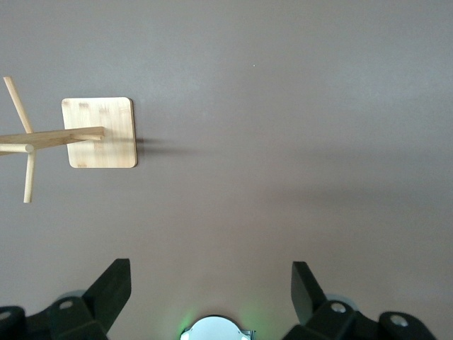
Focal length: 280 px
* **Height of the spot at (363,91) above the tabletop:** 0 cm.
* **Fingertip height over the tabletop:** 48 cm.
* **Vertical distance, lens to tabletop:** 63 cm.
